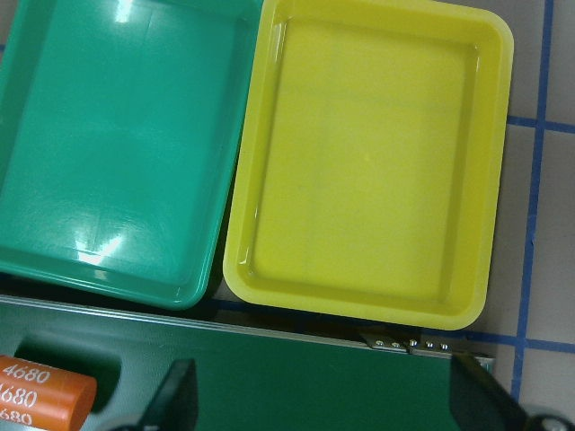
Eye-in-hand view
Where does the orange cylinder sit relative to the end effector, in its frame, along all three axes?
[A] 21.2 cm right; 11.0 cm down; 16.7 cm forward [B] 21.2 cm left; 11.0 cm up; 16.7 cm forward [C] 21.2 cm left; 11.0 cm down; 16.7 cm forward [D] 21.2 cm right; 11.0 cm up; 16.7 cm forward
[C]
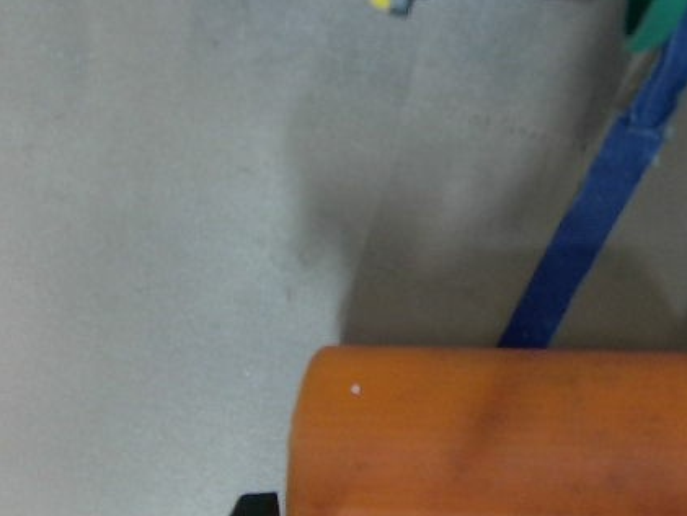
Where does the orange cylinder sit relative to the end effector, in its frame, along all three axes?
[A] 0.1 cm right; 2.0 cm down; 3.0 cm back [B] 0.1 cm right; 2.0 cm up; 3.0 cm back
[B]
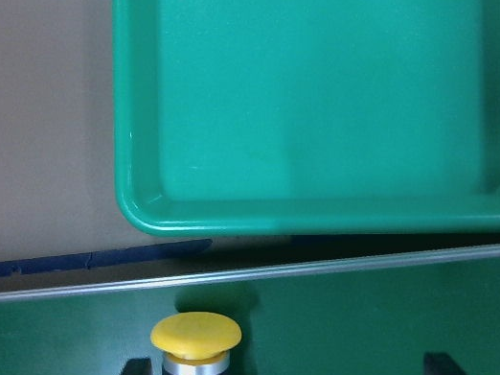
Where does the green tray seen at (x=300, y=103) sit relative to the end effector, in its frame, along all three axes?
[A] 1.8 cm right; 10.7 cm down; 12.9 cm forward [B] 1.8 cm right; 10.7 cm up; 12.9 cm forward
[B]
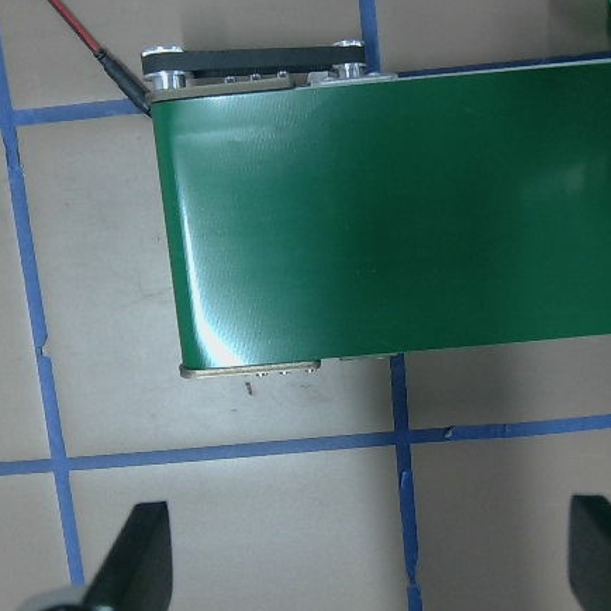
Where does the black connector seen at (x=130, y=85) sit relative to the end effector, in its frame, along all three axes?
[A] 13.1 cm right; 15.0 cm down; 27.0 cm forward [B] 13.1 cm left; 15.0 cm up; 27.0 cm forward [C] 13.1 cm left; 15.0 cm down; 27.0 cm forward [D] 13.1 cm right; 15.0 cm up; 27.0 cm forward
[B]
